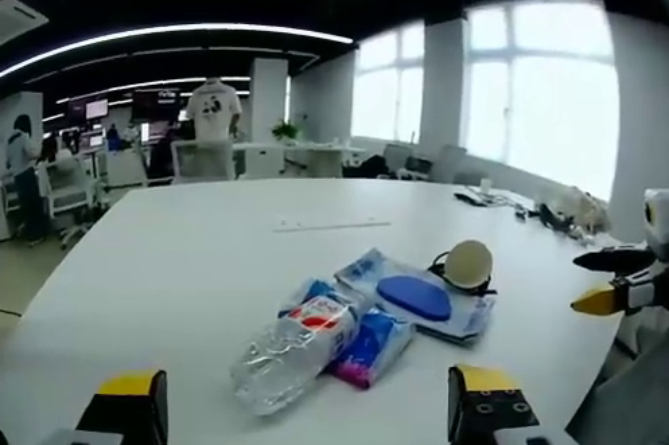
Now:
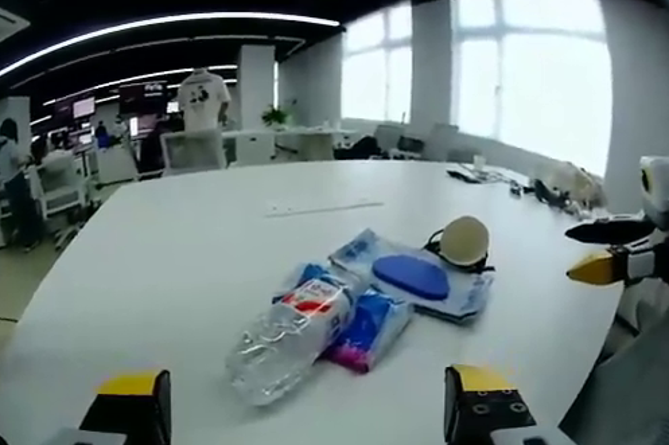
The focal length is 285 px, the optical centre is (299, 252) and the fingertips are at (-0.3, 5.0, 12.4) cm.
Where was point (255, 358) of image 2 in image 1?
[259, 369]
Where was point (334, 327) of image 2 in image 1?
[338, 343]
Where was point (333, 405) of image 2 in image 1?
[335, 418]
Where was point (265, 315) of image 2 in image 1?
[272, 328]
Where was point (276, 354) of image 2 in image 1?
[281, 366]
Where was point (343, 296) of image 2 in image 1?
[348, 313]
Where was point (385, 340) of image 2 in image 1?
[387, 358]
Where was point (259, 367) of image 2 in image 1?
[263, 378]
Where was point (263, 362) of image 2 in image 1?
[267, 373]
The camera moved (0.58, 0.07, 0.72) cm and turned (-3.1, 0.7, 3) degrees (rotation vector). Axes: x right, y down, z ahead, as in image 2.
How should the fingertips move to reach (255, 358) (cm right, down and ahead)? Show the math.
Same point in image 1: (259, 369)
Lens distortion: small
Without the rotation = (259, 369) rotated by (3.1, -0.7, -3) degrees = (262, 354)
Parallax in x = 262 - 255 = 7 px, too small to triangulate
Estimated depth ≈ 19.0 cm
Right of the camera ≈ -3.1 cm
Down from the camera ≈ 7.5 cm
Offset = (right, down, depth) - fingertips = (-3.1, 7.5, 19.0) - (-0.3, 5.0, 12.4) = (-2.8, 2.5, 6.6) cm
Between the fingers? no
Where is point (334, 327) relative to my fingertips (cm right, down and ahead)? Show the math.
Same point in image 1: (338, 343)
Lens distortion: small
Without the rotation = (338, 343) rotated by (3.1, -0.7, -3) degrees = (338, 324)
Parallax in x = 338 - 334 = 4 px, too small to triangulate
Estimated depth ≈ 23.9 cm
Right of the camera ≈ 3.0 cm
Down from the camera ≈ 6.5 cm
Offset = (right, down, depth) - fingertips = (3.0, 6.5, 23.9) - (-0.3, 5.0, 12.4) = (3.3, 1.5, 11.5) cm
Between the fingers? no
